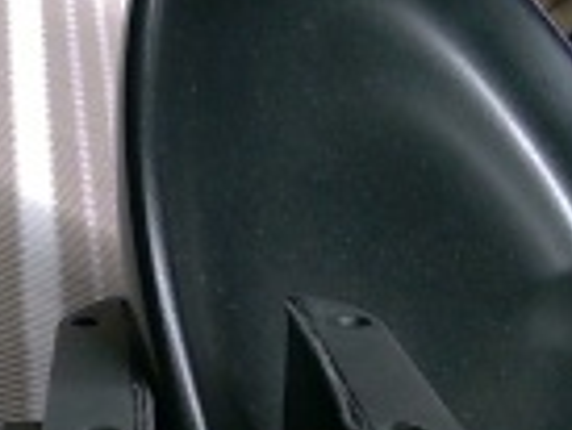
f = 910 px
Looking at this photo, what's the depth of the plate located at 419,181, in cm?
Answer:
20.9 cm
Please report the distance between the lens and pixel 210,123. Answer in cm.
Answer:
15.7 cm
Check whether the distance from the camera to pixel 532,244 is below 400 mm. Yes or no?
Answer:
yes
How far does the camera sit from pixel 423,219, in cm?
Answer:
20.6 cm
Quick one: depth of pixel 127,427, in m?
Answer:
0.077 m
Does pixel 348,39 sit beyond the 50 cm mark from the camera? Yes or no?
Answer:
no
